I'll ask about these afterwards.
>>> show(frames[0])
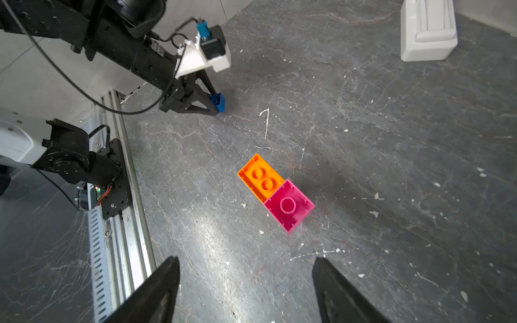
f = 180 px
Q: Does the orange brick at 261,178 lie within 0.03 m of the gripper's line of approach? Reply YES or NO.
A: YES
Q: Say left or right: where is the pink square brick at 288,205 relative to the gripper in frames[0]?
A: right
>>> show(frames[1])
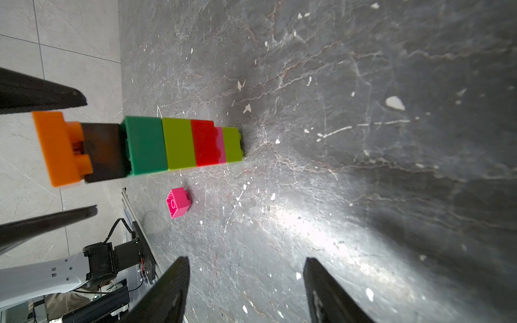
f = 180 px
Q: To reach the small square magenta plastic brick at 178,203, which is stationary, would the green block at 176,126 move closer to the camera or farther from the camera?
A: farther
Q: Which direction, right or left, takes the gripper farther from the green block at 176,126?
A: right
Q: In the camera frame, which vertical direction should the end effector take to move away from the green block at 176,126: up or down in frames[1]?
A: down
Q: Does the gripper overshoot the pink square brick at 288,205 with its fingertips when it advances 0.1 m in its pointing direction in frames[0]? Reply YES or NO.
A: YES
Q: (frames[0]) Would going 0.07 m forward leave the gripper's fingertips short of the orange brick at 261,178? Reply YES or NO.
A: YES
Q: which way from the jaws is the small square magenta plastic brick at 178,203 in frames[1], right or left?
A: left
